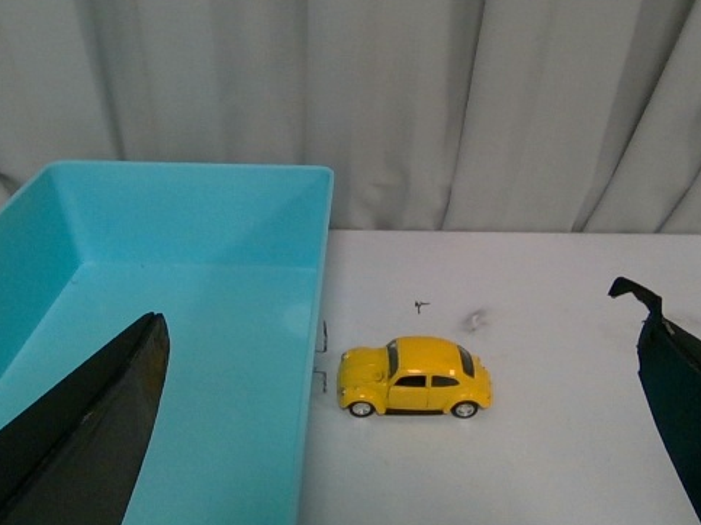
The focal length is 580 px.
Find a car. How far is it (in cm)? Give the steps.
Position in the image: (415, 374)
Edge pixels: (339, 376), (489, 378)
Size in the image = √((489 - 339)² + (378 - 376)²) = 150 px
Actual size ≈ 10.1 cm
Distance = focal length · actual size / size in the image = 580 · 10.1 / 150 = 39.1 cm
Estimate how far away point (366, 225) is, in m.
0.58
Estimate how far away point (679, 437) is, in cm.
8.8
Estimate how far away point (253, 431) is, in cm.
37.3
